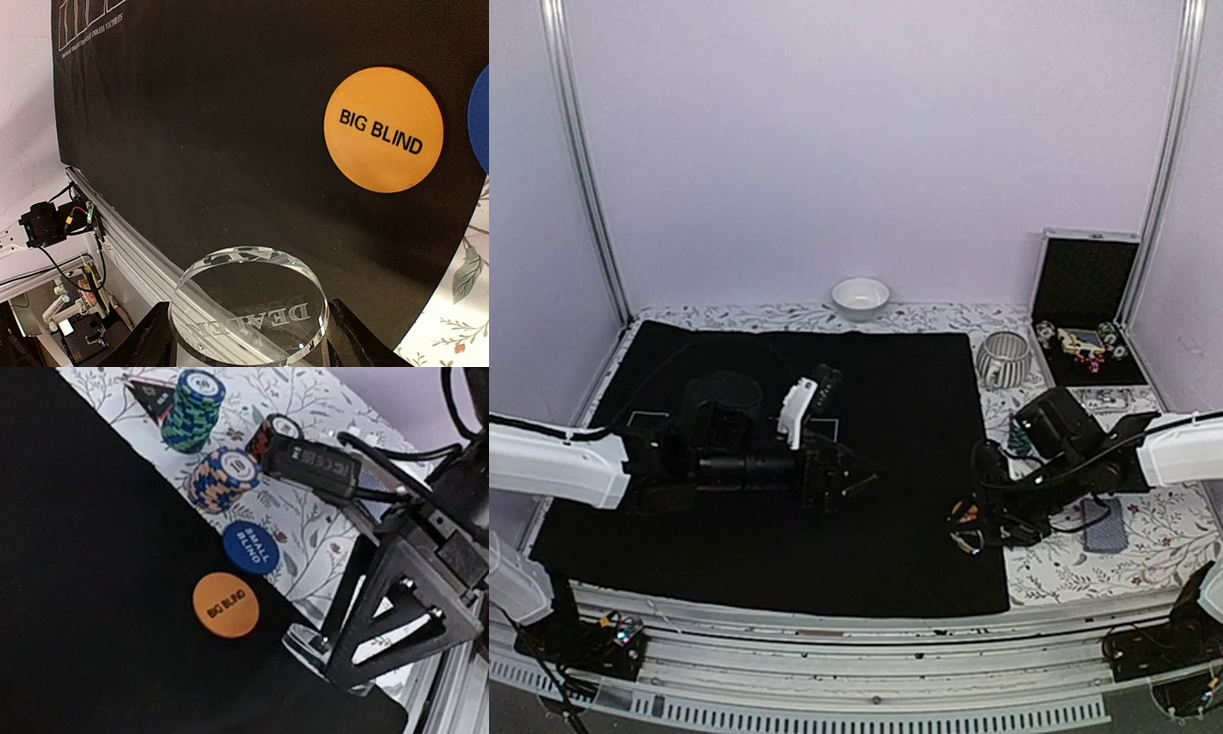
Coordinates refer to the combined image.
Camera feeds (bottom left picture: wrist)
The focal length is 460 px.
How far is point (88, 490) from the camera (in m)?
0.31
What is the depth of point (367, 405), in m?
0.61
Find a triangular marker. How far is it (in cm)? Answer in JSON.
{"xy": [154, 394], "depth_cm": 39.4}
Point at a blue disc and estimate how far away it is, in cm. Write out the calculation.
Pixel: (250, 546)
Endpoints: (228, 525), (273, 571)
Size in pixels = sqrt((273 - 228)^2 + (571 - 525)^2) = 64 px
Actual size: about 4.9 cm
Depth = focal length * actual size / size in pixels = 460 * 4.9 / 64 = 35.2 cm
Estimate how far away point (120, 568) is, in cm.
28.7
